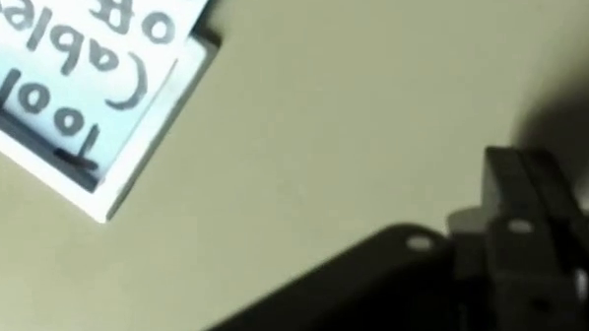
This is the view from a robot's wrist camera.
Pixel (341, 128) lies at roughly 19 centimeters from the camera.
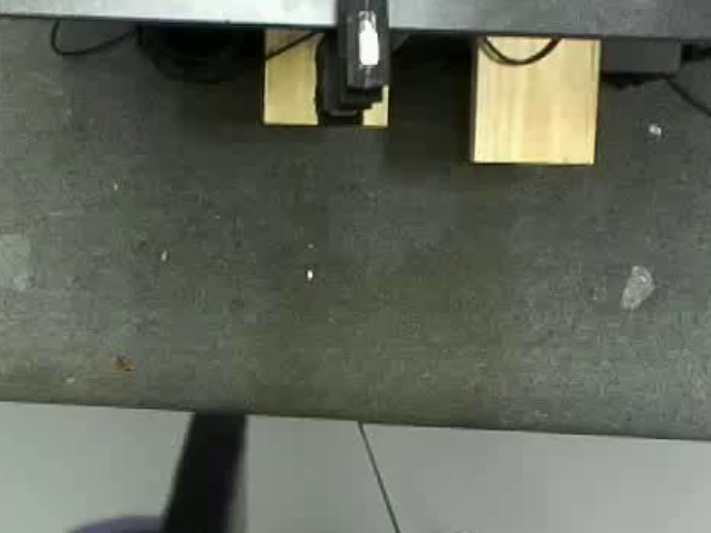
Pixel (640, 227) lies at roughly 126 centimeters from the camera.
